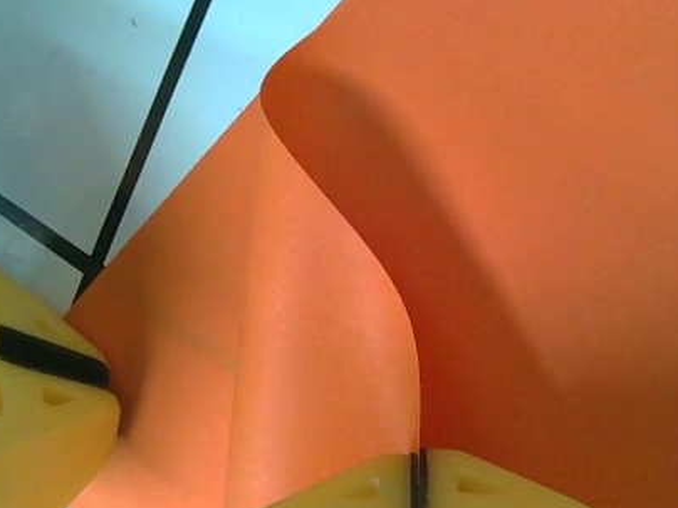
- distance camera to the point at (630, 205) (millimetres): 91
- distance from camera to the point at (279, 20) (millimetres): 121
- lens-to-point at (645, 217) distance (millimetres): 90
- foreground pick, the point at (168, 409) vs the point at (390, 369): point at (390, 369)
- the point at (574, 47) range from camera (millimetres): 96
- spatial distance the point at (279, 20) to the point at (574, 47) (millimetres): 54
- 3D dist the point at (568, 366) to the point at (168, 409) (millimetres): 75
